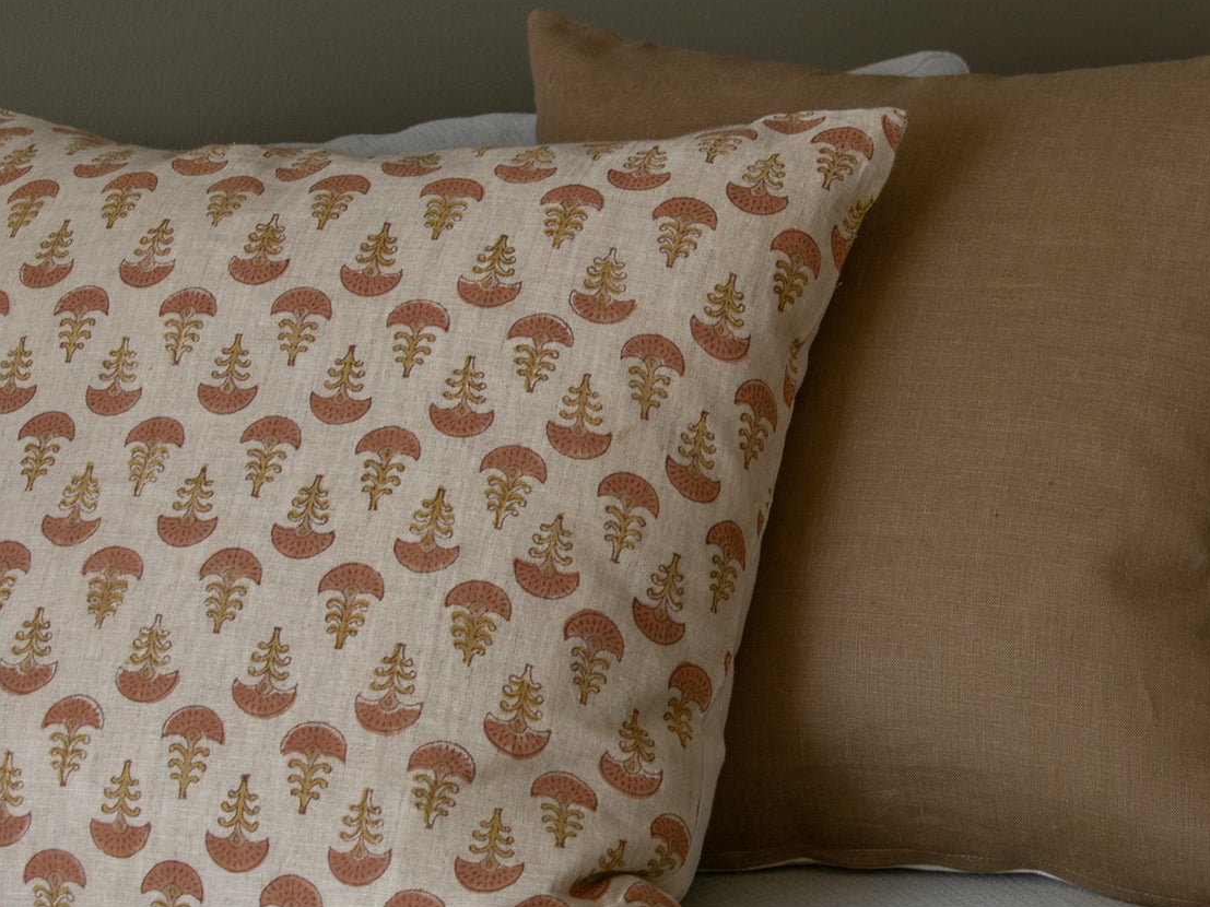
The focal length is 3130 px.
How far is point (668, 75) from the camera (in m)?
1.856
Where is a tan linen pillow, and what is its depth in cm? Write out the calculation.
Pixel: (1068, 464)
Edge pixels: (1026, 867), (1102, 70)
Size in pixels = √((1102 − 1026)² + (867 − 70)²) = 801 px
Physical size ≈ 43.0 cm
Distance = focal length × physical size ÷ size in pixels = 3130 × 43.0 ÷ 801 = 168.0 cm
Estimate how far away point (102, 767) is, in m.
1.508
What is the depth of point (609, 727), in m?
1.547
